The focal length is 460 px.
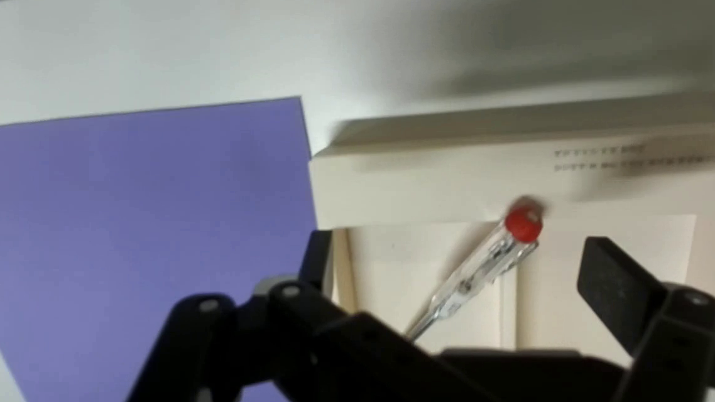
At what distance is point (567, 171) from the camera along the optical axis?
19.3 centimetres

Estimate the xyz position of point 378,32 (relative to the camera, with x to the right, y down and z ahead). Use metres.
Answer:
(0.010, -0.078, 0.213)

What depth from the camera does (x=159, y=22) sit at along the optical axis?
22.8 centimetres

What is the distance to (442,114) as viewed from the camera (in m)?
0.22

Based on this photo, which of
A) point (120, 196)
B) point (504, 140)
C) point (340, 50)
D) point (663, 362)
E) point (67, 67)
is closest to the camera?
point (663, 362)

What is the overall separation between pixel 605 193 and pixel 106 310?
0.30 metres

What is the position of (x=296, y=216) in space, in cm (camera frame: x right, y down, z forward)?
(-3.4, 0.9, 25.8)

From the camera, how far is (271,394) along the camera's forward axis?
0.32 m

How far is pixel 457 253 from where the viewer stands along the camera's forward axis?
247mm

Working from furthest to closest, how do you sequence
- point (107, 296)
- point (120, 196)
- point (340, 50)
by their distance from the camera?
1. point (107, 296)
2. point (120, 196)
3. point (340, 50)

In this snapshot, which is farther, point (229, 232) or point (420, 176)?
point (229, 232)

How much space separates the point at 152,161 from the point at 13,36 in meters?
0.09

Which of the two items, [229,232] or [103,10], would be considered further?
[229,232]

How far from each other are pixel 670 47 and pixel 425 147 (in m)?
0.11

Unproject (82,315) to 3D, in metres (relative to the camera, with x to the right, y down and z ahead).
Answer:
(-0.183, 0.077, 0.316)

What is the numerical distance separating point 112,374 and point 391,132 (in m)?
0.27

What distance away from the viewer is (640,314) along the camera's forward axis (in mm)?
123

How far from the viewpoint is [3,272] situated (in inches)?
12.27

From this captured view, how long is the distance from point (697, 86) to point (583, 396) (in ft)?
0.59

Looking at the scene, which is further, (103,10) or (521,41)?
(103,10)

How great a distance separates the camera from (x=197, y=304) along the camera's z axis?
0.11m

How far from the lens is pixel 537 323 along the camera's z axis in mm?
258

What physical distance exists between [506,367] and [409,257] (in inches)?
6.36
